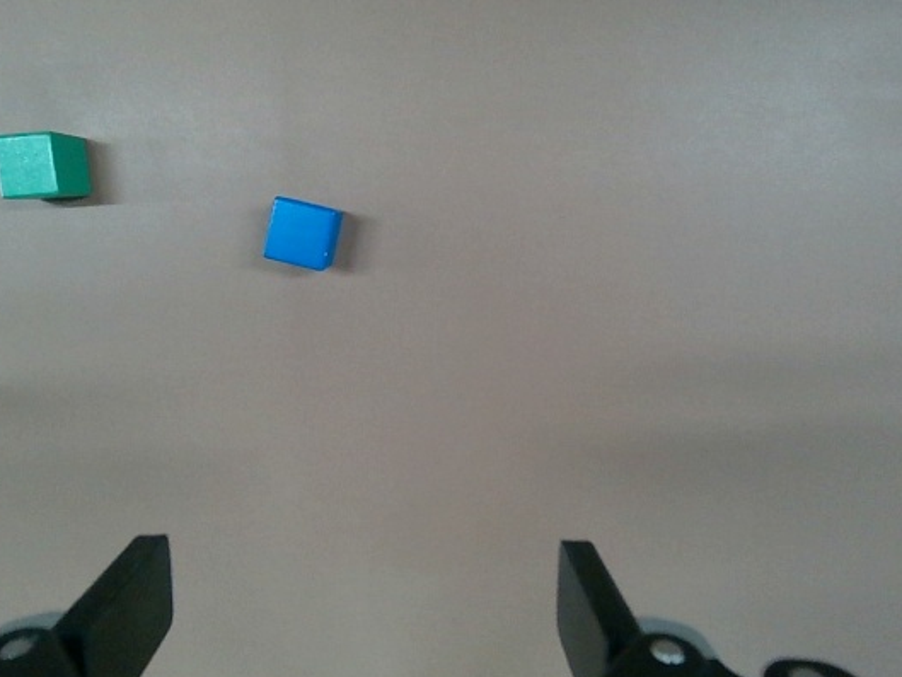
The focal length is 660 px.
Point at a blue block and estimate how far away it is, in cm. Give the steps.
Location: (302, 229)
Edge pixels: (269, 225), (337, 242)
Apparent size = √((337 - 269)² + (242 - 225)²) = 70 px
True size ≈ 5.5 cm
Depth = focal length × true size / apparent size = 660 × 5.5 / 70 = 51.9 cm
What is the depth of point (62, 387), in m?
0.599
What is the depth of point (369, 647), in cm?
61.8
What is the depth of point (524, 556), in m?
0.597
